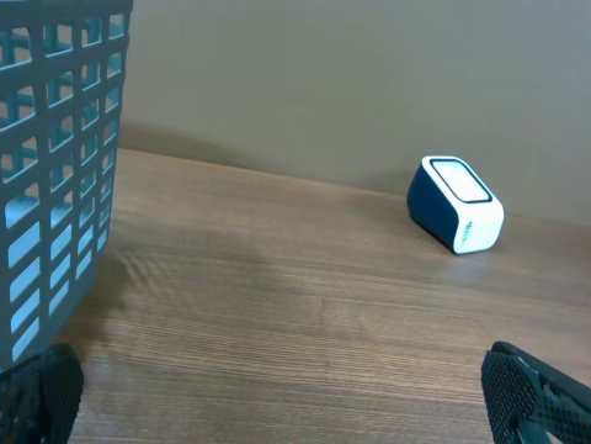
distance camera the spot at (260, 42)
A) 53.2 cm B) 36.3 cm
A
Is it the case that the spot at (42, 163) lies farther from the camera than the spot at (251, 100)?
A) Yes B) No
B
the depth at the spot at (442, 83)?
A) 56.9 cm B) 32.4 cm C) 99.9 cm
A
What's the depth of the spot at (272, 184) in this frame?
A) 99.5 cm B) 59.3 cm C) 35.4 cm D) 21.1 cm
B
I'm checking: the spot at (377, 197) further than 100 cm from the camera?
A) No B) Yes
A
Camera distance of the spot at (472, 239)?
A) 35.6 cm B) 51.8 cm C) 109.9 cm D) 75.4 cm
B
